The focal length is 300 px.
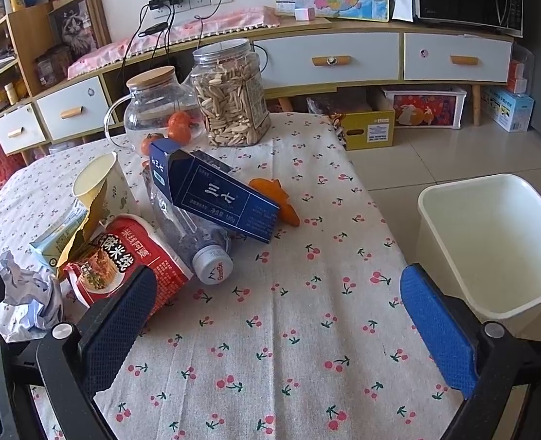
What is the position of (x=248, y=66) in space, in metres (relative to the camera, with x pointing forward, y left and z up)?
(0.383, 0.032, 0.214)

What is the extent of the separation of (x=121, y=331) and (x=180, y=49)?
0.945 meters

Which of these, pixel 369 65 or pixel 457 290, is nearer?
pixel 457 290

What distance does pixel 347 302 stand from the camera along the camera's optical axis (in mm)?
239

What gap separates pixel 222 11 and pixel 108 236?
1.082 m

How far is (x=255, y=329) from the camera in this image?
229 mm

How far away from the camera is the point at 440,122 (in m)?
0.981

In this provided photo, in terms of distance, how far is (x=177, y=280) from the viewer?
0.229 meters

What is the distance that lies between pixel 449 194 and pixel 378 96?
74.3 centimetres

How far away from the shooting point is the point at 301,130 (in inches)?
17.89

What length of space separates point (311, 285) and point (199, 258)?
0.317 ft

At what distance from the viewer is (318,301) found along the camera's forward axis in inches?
9.47

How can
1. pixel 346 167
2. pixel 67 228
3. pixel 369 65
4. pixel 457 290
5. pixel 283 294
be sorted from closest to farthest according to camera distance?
1. pixel 283 294
2. pixel 457 290
3. pixel 67 228
4. pixel 346 167
5. pixel 369 65

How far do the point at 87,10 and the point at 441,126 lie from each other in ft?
5.135

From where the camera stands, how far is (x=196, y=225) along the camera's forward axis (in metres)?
0.255

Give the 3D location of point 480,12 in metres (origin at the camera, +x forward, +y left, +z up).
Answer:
(0.614, -0.688, 0.650)

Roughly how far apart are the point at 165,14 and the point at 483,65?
1237mm

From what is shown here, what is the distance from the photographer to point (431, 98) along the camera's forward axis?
36.36 inches

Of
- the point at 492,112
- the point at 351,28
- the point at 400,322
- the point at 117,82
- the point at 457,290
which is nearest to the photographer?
the point at 400,322

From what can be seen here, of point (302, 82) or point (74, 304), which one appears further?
point (302, 82)

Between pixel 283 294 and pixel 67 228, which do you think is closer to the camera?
pixel 283 294

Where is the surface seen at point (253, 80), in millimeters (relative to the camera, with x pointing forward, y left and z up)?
(396, 26, 198)

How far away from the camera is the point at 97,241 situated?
24.1cm
